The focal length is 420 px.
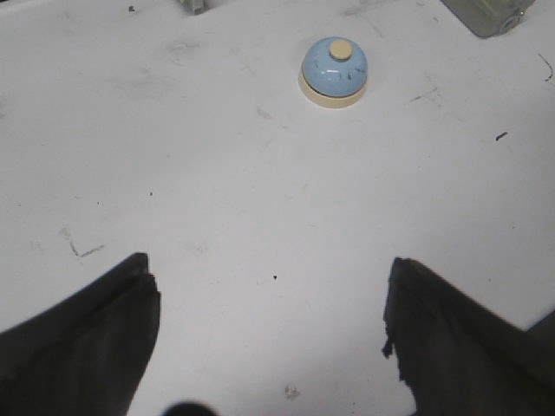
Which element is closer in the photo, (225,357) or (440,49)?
(225,357)

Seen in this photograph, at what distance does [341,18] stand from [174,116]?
20.5 cm

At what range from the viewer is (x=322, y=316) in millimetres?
309

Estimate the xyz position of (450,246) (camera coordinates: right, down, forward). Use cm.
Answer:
(13.8, 4.6, 34.2)

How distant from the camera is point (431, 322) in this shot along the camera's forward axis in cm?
9.2

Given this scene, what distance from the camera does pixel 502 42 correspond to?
447 millimetres

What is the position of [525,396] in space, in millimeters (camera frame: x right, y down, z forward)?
(38, 32, 66)

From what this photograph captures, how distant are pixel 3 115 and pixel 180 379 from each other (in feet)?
0.856

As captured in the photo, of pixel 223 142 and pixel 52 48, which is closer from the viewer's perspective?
pixel 223 142

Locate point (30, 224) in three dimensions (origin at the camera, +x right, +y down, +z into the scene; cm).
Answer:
(-18.5, 2.7, 32.0)

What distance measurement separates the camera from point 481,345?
0.250ft

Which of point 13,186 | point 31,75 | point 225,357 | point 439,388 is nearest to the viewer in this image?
point 439,388

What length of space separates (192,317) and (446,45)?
359 millimetres

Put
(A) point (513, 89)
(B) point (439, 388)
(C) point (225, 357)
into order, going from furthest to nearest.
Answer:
(A) point (513, 89), (C) point (225, 357), (B) point (439, 388)

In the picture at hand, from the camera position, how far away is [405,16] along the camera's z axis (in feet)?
1.480

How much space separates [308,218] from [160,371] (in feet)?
0.499

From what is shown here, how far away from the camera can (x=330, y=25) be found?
0.437m

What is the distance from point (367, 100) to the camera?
1.309 ft

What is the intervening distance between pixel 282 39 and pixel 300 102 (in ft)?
0.255

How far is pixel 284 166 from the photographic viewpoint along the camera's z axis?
36.1cm

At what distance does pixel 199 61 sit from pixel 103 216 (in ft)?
0.556

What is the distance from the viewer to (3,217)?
1.053ft

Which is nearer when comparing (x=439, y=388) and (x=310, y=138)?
(x=439, y=388)
